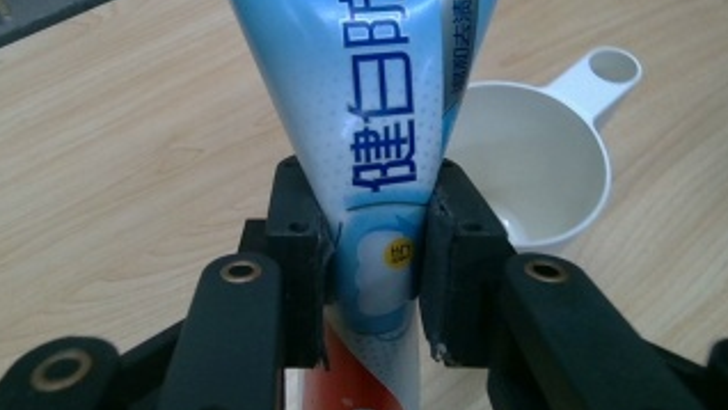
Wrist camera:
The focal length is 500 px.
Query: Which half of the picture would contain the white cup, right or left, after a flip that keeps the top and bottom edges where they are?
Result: left
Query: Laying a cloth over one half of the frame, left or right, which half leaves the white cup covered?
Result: right
